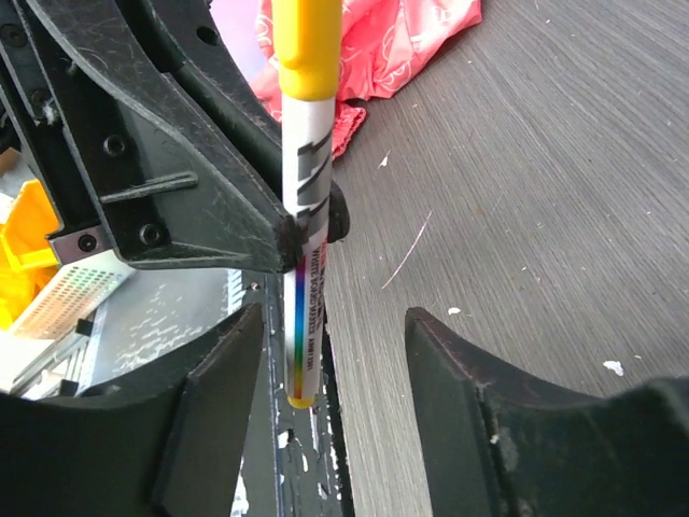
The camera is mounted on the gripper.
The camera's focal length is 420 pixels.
[request] State how much farther from the camera the spot at (366, 385) is than the spot at (617, 318). (Unit: cm) Digits only.
[reply] 9.1
[request] what is distance of the spot at (281, 205) to the camera
(Unit: cm) Digits only.
[reply] 9.7
[request] Say the depth of the spot at (240, 233). (Unit: cm) Digits only.
[reply] 10.6
